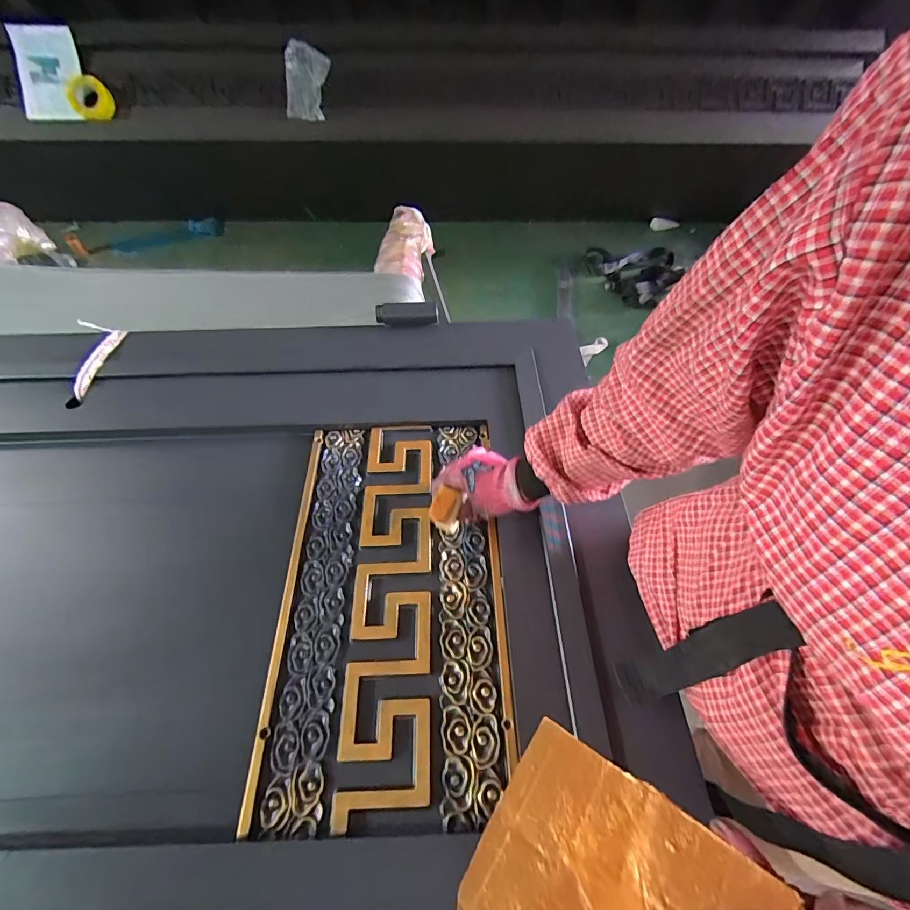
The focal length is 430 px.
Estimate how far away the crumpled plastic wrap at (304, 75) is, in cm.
144.7
